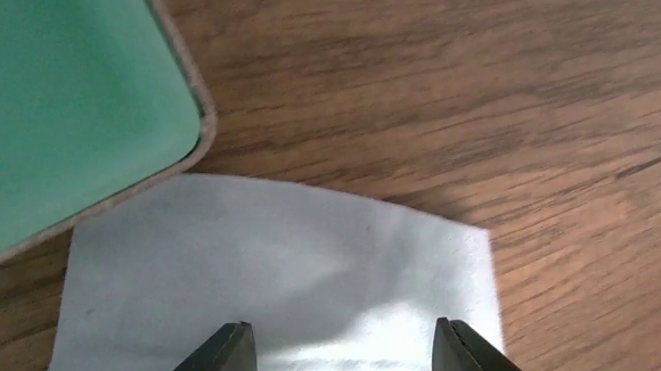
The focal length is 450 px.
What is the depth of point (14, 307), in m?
0.081
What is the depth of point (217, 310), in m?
0.095
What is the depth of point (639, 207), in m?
0.141
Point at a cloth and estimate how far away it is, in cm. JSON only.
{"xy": [280, 272], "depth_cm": 9.9}
